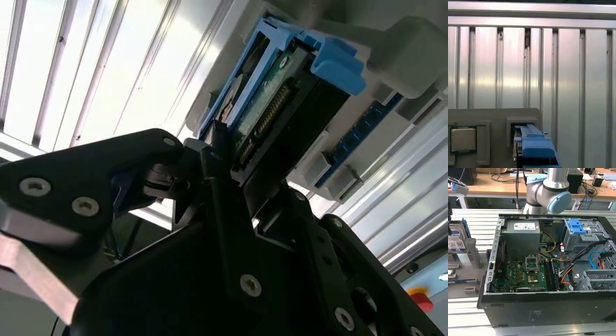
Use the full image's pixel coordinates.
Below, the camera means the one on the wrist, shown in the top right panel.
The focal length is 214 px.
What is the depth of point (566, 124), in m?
0.306
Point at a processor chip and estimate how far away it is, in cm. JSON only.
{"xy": [463, 139], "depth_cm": 28.6}
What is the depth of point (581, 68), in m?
0.310
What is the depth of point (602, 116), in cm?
30.7
